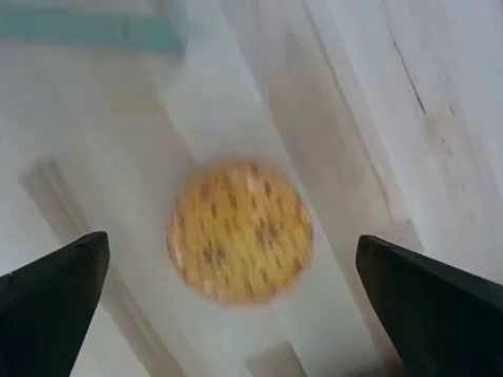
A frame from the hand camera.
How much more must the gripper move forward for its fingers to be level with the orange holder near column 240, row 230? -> 31 millimetres
